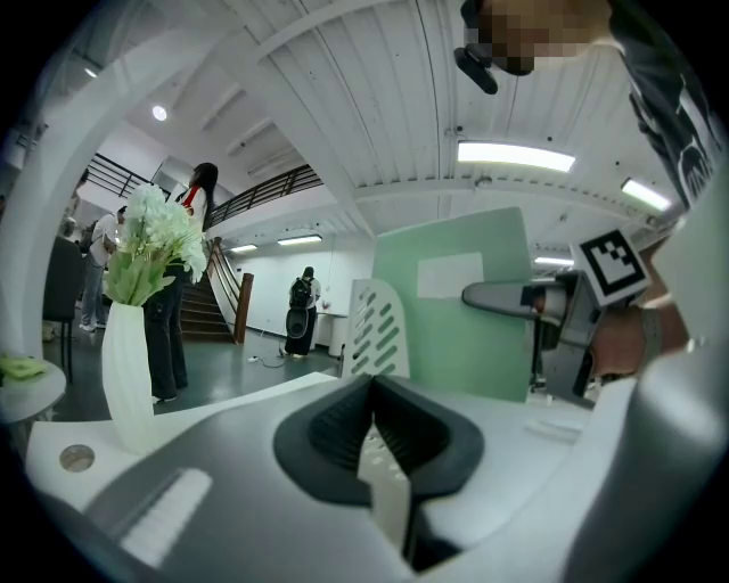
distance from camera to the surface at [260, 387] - 4.2ft
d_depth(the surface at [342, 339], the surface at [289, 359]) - 1.6ft
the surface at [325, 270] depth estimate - 11.6ft
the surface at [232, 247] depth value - 13.6ft
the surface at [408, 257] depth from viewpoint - 0.8ft
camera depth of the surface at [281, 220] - 9.5ft
